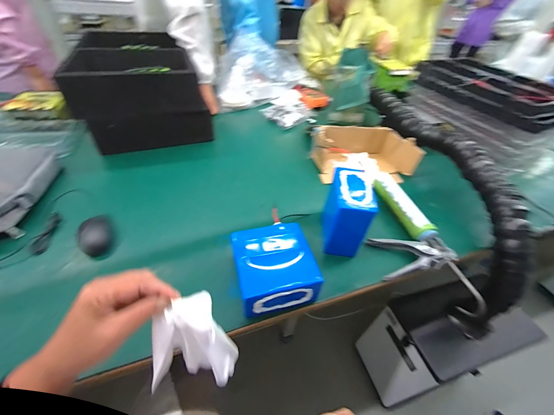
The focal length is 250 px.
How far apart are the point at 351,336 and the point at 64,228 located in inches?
44.70

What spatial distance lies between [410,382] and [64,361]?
953mm

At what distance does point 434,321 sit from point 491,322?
5.90 inches

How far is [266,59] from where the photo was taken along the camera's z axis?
1.14 m

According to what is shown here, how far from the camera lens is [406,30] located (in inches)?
65.44

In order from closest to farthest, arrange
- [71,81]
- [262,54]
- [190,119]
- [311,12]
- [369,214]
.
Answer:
[369,214] < [71,81] < [190,119] < [262,54] < [311,12]

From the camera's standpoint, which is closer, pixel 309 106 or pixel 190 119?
pixel 190 119

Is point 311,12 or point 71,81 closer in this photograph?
point 71,81

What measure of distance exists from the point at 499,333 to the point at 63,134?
1.51 metres

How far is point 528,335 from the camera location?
792 mm

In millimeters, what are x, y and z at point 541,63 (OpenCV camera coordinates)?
(1232, -669, 1169)

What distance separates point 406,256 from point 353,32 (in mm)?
1629

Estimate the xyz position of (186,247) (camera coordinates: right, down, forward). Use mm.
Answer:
(-211, 94, 583)

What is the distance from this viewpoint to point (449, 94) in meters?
0.95

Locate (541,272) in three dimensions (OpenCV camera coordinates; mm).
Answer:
(1546, 381, 1470)

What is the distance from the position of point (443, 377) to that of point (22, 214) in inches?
43.99

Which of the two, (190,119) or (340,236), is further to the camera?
(190,119)

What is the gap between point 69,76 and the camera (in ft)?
2.13

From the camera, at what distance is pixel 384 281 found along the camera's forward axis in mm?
540

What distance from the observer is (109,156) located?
31.90 inches

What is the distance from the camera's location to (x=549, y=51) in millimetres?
1128

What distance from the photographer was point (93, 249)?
0.54 m

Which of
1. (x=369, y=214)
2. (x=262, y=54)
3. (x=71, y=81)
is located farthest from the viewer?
(x=262, y=54)
